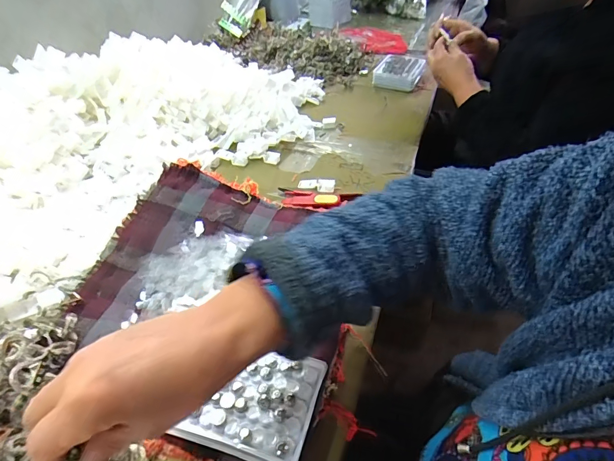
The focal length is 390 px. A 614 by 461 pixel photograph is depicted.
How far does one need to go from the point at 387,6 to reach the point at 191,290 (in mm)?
1473

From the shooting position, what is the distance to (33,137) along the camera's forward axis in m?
0.571

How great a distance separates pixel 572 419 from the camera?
0.664 feet

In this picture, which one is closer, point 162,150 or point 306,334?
point 306,334

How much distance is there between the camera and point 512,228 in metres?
0.255

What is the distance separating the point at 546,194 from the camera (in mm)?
246

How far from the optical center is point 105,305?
1.382 ft

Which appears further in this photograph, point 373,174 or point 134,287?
point 373,174

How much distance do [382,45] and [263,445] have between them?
1.124m

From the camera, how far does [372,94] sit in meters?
0.899

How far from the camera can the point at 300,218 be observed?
0.518 metres

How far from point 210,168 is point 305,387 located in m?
0.424

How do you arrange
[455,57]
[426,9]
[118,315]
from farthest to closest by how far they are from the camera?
[426,9]
[455,57]
[118,315]

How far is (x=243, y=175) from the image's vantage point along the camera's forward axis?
65.7 centimetres

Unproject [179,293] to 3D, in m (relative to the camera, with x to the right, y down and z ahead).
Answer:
(-0.140, 0.069, 0.427)

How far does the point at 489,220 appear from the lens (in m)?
0.275

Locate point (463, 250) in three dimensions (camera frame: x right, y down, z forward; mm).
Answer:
(112, 14, 280)

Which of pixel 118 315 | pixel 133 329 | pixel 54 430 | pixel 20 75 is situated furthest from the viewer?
pixel 20 75

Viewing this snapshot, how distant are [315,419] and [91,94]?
0.635 meters

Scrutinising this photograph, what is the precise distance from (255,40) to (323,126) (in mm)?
449

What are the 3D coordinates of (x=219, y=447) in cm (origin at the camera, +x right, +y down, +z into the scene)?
(-7.0, 17.2, 30.8)

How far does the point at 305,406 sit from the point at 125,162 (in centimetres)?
49.6

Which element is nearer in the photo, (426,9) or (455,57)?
(455,57)
